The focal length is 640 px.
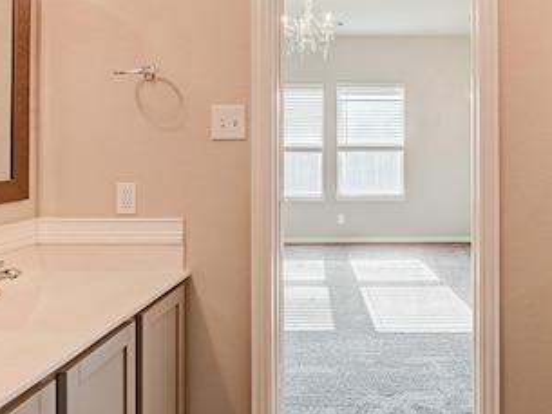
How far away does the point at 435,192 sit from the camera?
27.6 feet

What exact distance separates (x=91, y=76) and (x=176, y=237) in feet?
2.20

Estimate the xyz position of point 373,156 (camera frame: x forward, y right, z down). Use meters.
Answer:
(8.45, 1.33, -0.69)

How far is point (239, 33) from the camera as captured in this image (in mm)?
2354

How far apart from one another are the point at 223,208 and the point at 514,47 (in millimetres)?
1226

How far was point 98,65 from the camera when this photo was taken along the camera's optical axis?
2437 millimetres

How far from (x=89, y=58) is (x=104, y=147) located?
33 centimetres

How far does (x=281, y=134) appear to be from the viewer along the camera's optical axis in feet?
8.17

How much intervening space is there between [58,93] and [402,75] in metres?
6.41

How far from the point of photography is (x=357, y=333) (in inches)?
177

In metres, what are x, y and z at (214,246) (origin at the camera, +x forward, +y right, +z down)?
(2.42, -0.22, 0.14)

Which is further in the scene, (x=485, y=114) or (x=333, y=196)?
(x=333, y=196)

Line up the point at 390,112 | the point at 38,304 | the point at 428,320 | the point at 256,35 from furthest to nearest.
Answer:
the point at 390,112
the point at 428,320
the point at 256,35
the point at 38,304

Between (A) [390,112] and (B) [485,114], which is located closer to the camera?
(B) [485,114]

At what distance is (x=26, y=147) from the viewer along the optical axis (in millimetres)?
2397

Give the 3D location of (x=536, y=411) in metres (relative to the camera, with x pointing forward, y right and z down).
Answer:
(2.29, 0.97, 0.76)

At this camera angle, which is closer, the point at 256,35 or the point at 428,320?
the point at 256,35

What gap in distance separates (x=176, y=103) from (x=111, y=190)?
1.31ft

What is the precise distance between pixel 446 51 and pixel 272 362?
665 cm

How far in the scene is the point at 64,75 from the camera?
2.45 metres

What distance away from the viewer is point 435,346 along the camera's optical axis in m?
4.12

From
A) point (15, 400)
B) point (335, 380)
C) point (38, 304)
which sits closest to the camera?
point (15, 400)

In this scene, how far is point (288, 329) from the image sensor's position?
4.64 meters
